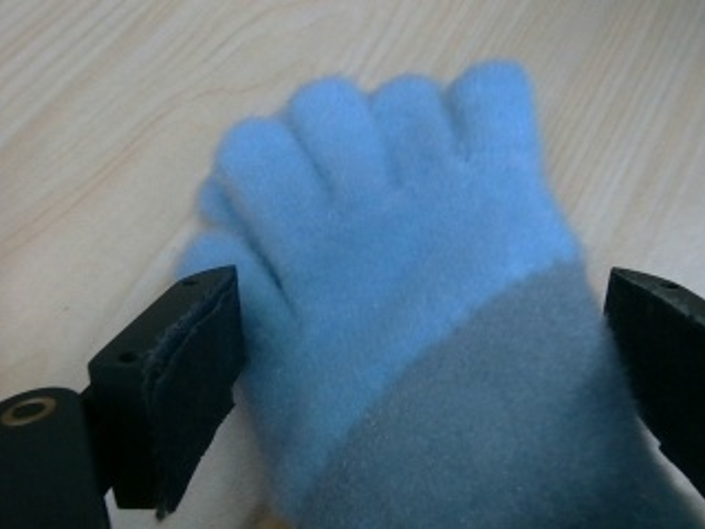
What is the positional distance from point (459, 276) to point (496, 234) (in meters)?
0.01

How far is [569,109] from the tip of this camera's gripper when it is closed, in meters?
0.07

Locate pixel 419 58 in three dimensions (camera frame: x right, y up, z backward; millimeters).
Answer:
(20, 61, -141)

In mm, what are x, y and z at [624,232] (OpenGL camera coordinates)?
(69, 8, -117)

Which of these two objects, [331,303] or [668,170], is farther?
[668,170]

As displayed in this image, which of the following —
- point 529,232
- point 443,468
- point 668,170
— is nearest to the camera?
point 443,468

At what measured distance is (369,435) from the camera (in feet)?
0.24

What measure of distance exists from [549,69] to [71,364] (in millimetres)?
149

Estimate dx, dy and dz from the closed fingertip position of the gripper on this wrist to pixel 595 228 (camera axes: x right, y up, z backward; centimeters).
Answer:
(4.6, 1.7, -0.5)

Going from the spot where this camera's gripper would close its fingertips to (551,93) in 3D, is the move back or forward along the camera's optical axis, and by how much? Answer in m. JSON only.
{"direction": "forward", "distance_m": 0.021}

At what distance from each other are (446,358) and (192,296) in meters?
0.04

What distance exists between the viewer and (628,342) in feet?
0.26

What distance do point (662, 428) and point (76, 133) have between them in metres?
0.16

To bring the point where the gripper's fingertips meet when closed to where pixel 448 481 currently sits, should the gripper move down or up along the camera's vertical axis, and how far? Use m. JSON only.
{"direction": "down", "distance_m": 0.023}

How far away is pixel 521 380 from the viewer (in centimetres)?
7.4

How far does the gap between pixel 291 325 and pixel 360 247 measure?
0.02 meters

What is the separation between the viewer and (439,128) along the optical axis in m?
0.11

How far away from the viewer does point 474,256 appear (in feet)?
0.29

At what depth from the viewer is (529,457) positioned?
0.07 metres

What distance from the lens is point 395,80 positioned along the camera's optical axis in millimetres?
127

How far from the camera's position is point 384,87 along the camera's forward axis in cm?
12.7

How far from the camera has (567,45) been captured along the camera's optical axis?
0.459 feet

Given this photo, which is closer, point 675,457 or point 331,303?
point 675,457

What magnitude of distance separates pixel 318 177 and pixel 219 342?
0.142 feet

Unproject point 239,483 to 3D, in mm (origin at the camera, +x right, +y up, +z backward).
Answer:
(-24, -47, -103)

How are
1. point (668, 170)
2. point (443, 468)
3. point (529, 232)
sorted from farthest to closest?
point (668, 170), point (529, 232), point (443, 468)
